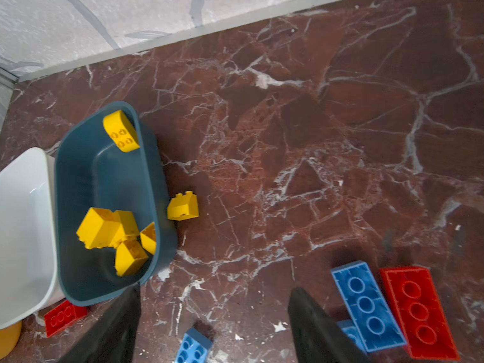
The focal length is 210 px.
A speaker who always confuses left and right asks for 'the right one' of the long blue brick at (372,317) and the small yellow brick at (148,234) in this picture. Which do they actually want, the long blue brick at (372,317) or the small yellow brick at (148,234)?
The small yellow brick
As the camera sees it, are both 'the gripper isn't left of the small yellow lego at (116,124)' and 'the small yellow lego at (116,124) isn't right of the gripper' true?
Yes
In the camera image, which side of the small yellow brick at (148,234), left or right, is the one farther from the gripper?
Left
Suppose the image is a map with north at the top. Is the small yellow lego at (116,124) north of the small yellow brick at (148,234)?
Yes
To bring the small yellow lego at (116,124) toward the long blue brick at (372,317), should the gripper drag it leftward in the image?
No
